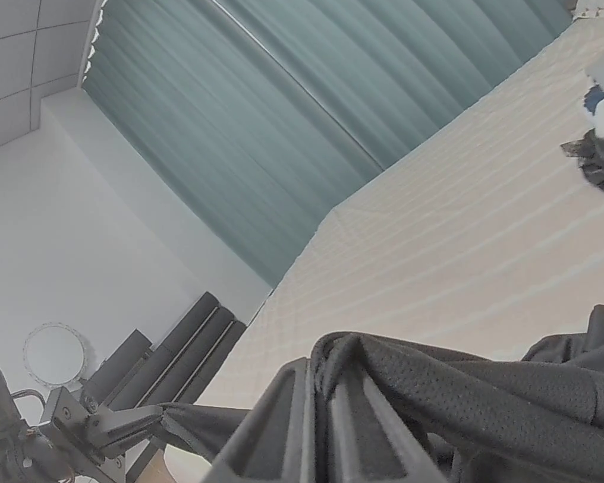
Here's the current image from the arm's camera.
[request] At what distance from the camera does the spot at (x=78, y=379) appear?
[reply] ~77.7 inches
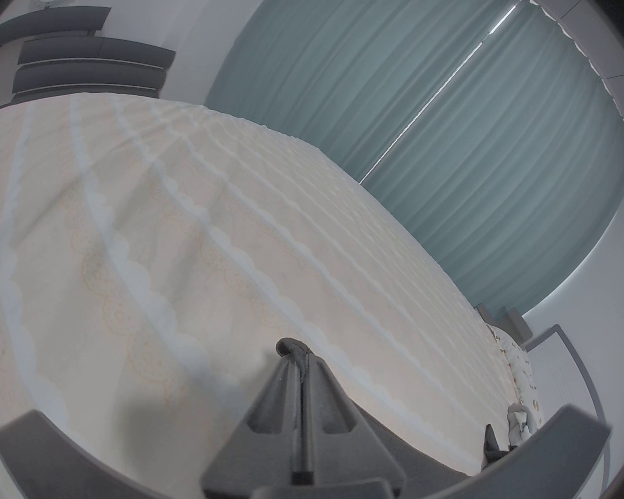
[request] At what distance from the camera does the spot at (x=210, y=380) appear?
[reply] ~3.1 inches
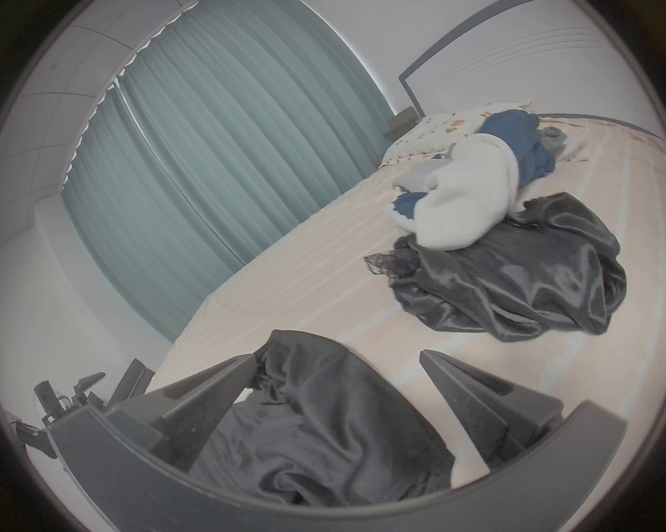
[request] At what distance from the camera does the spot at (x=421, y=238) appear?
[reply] ~6.6 inches
